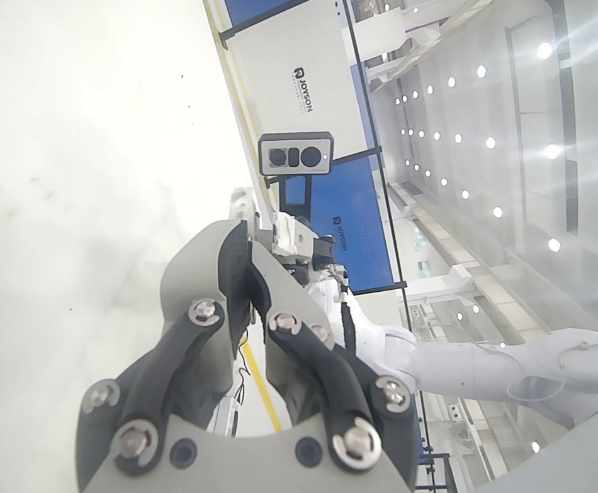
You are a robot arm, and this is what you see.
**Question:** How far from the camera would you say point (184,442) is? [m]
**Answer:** 0.058 m

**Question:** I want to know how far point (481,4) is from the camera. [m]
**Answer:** 4.444 m

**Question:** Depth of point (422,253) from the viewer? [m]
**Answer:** 6.182 m

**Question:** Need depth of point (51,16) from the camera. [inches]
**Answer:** 8.0 in

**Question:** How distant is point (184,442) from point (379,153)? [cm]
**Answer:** 292.8 cm

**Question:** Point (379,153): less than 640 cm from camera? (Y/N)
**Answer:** Y

